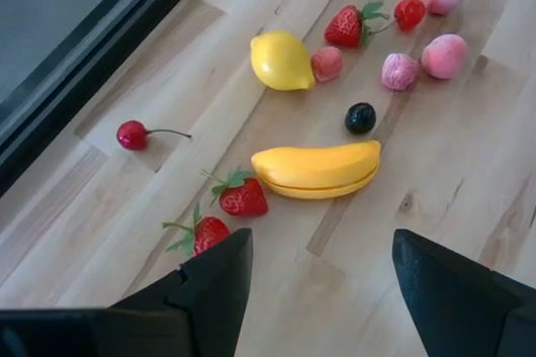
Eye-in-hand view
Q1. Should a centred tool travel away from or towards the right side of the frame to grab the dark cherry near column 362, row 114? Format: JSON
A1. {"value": "towards"}

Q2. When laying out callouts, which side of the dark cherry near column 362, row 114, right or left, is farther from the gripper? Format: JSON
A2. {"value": "right"}

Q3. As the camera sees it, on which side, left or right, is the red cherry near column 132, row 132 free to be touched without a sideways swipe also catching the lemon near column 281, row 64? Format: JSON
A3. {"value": "left"}

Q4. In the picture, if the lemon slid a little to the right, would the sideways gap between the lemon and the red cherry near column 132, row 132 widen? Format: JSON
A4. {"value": "yes"}

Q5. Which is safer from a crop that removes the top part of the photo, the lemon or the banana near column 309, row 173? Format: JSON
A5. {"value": "the banana"}

